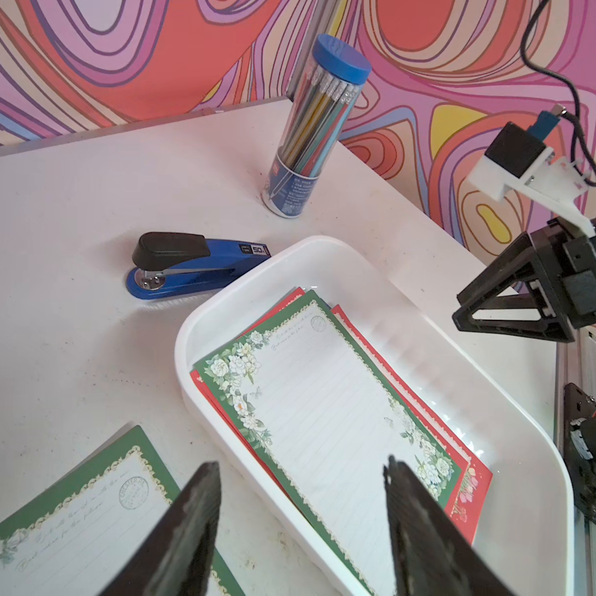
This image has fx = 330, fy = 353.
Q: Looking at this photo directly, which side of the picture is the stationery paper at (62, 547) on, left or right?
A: left
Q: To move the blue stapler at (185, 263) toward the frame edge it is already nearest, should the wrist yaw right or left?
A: right
